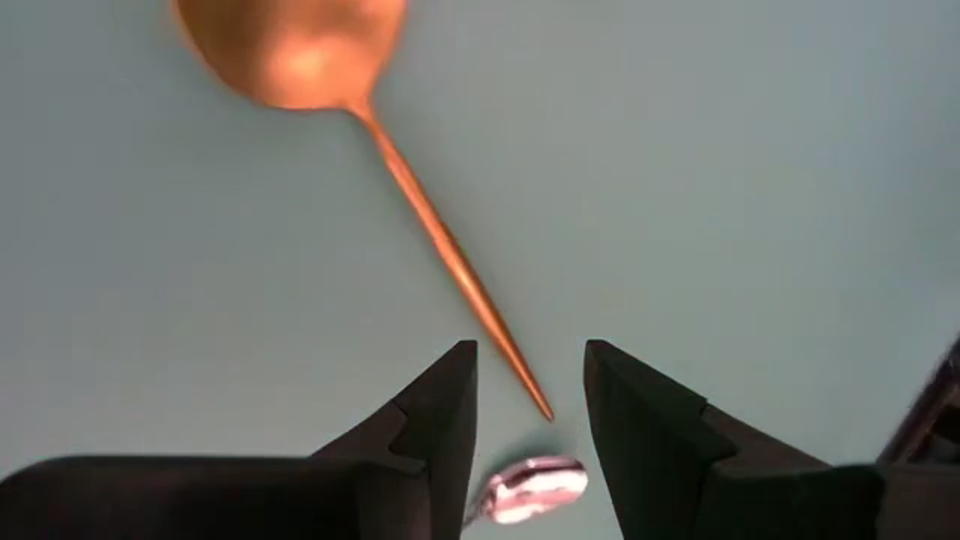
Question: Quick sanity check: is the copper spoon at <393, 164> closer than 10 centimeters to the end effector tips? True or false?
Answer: True

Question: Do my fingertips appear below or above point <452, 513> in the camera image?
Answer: Above

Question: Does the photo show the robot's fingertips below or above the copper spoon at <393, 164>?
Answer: Below

